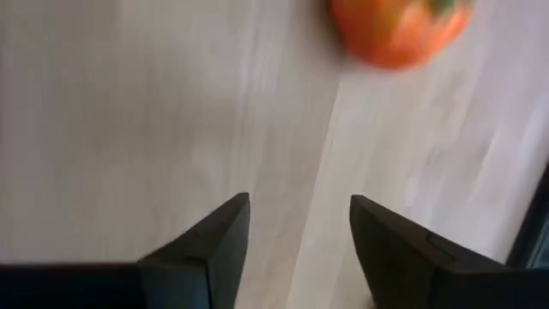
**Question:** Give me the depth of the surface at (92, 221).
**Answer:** 6.4 inches

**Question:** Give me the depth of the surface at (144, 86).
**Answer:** 6.1 inches

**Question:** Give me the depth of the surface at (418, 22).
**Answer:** 5.5 inches

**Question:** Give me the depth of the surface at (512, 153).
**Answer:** 11.5 inches

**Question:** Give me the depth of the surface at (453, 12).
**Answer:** 5.5 inches

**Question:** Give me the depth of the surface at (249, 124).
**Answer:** 7.2 inches

